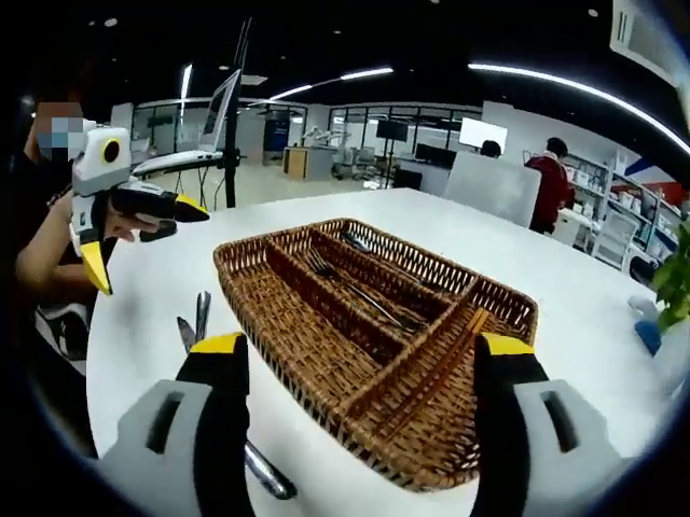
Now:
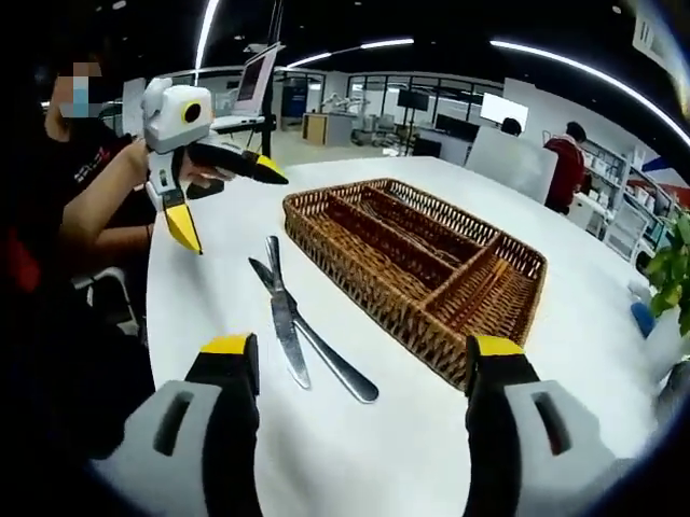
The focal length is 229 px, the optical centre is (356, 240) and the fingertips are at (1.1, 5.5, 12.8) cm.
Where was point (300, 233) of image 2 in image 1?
[227, 292]
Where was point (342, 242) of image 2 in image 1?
[276, 302]
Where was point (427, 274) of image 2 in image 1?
[374, 345]
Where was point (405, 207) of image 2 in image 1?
[357, 255]
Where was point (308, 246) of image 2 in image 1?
[235, 307]
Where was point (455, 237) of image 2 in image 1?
[416, 292]
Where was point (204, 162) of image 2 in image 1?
[125, 208]
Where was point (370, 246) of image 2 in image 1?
[310, 306]
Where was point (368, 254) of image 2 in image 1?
[305, 318]
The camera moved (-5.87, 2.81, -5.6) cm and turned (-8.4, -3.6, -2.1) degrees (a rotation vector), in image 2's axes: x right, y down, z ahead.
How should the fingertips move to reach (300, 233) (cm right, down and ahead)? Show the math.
In image 1: (227, 292)
Lens distortion: too large to triangulate
Depth ≈ 30.3 cm
Right of the camera ≈ -7.7 cm
Down from the camera ≈ -1.0 cm
From the fingertips = (right, down, depth) - fingertips = (-7.7, -1.0, 30.3) - (1.1, 5.5, 12.8) = (-8.8, -6.5, 17.5) cm
Would closing now pinch that exact spot? no
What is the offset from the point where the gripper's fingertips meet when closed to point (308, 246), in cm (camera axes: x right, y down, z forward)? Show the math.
In image 1: (235, 307)
Lens distortion: too large to triangulate
Depth ≈ 29.2 cm
Right of the camera = (x - centre x) × depth / focal length = (308 - 356) × 29.2 / 229 = -6.1 cm
Down from the camera = (y - centre y) × depth / focal length = (246 - 240) × 29.2 / 229 = 0.8 cm
From the fingertips = (right, down, depth) - fingertips = (-6.1, 0.8, 29.2) - (1.1, 5.5, 12.8) = (-7.2, -4.7, 16.4) cm
Would closing now pinch that exact spot? no
